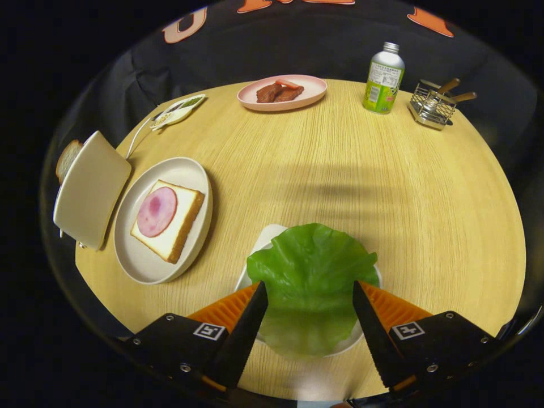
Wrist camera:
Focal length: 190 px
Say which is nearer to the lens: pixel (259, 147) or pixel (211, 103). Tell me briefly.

Depth-wise, of pixel (259, 147) and pixel (211, 103), the nearer is pixel (259, 147).

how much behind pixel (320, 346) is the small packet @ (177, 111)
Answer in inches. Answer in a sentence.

The camera's distance to the small packet @ (177, 111) is greater than its distance to pixel (320, 346) by 12.5 in.

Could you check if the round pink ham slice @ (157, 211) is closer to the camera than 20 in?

Yep.

